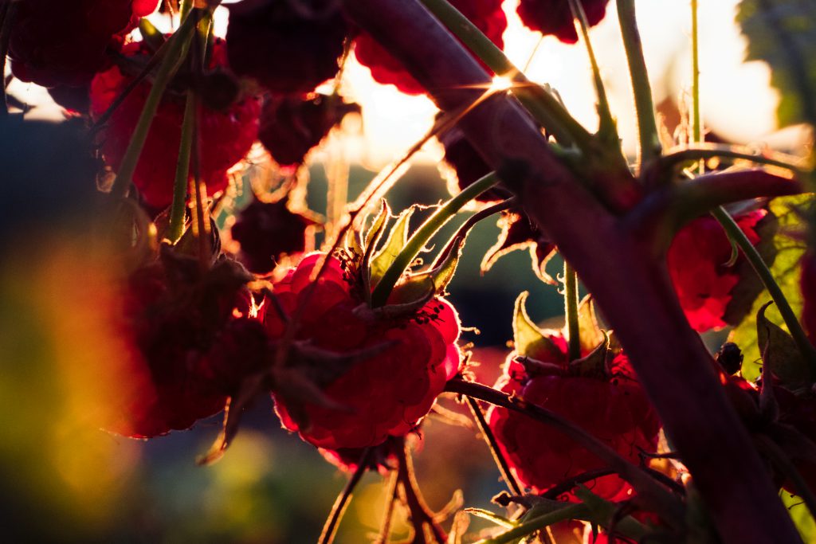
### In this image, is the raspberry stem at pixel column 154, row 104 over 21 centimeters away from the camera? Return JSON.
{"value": false}

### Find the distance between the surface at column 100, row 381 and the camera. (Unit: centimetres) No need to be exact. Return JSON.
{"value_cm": 11}

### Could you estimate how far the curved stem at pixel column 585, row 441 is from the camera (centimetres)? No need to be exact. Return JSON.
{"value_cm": 11}

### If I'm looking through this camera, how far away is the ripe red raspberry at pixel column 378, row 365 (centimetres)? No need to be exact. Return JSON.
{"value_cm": 13}

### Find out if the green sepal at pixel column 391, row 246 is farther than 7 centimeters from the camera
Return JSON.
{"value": true}

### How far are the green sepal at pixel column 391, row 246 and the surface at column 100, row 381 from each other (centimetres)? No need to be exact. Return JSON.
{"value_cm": 4}

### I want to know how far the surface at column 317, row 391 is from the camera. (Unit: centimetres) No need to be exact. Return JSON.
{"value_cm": 10}

